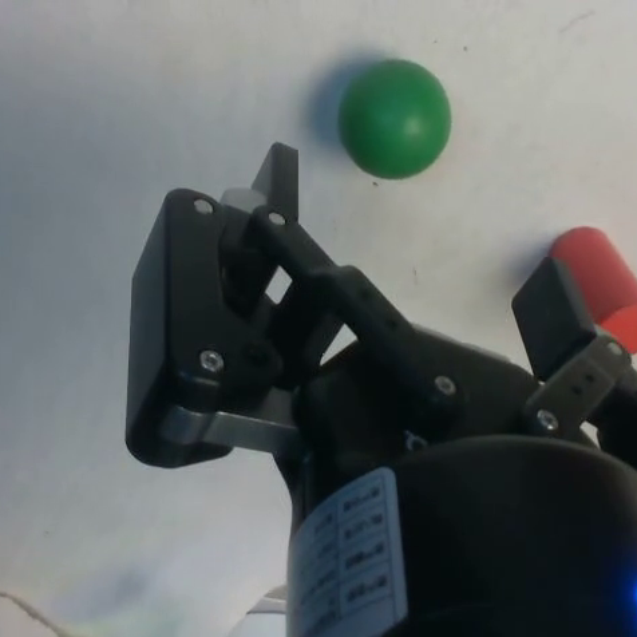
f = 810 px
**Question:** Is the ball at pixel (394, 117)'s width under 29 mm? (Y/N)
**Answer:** N

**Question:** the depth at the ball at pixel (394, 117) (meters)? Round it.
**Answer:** 0.30 m

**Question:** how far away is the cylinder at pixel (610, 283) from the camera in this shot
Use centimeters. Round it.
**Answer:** 35 cm

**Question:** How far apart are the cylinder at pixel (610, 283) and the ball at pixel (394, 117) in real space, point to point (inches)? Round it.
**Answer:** 5 in

